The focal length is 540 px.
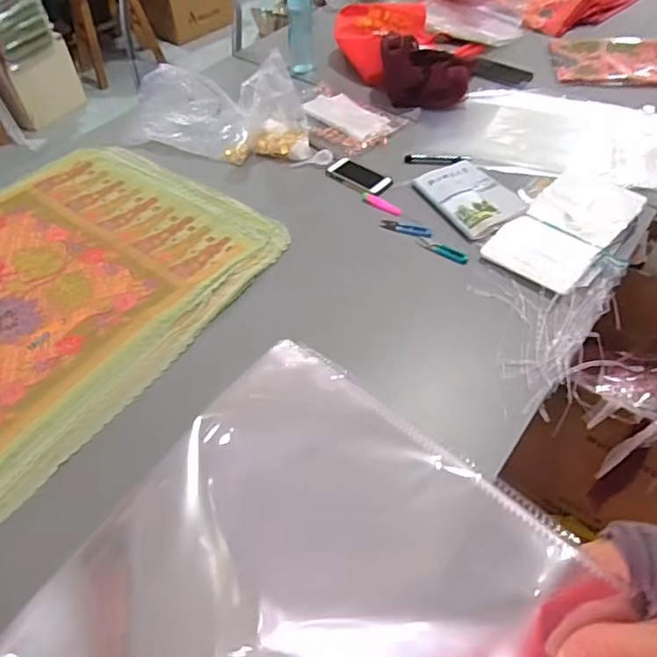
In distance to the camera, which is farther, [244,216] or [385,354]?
[244,216]

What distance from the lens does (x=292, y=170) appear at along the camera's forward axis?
114.4 centimetres

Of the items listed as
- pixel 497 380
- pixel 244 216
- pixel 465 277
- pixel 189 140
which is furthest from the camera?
pixel 189 140

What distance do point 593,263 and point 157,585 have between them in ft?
2.838

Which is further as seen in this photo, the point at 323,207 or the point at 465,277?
the point at 323,207

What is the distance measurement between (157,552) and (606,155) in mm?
1168

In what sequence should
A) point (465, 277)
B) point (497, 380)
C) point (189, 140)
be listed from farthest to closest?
1. point (189, 140)
2. point (465, 277)
3. point (497, 380)

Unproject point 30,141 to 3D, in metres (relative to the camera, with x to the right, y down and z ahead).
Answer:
(-1.291, -0.808, 2.321)

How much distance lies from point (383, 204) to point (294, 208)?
0.178 metres

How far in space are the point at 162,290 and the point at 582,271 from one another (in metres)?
0.737

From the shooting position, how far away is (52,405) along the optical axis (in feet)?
2.670

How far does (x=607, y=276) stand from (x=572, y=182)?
254 millimetres

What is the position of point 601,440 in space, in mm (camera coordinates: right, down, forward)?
(494, 203, 970)

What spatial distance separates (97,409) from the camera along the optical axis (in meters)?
0.806

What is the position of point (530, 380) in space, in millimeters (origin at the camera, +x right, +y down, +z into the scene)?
(305, 79, 812)

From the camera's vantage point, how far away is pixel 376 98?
4.313 feet

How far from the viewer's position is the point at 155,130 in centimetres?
122.8

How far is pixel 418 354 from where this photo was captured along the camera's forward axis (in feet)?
2.920

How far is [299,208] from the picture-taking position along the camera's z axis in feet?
3.517

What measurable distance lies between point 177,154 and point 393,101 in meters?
0.535

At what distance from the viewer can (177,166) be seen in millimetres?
1171

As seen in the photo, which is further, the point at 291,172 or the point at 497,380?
the point at 291,172

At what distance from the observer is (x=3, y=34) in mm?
2164
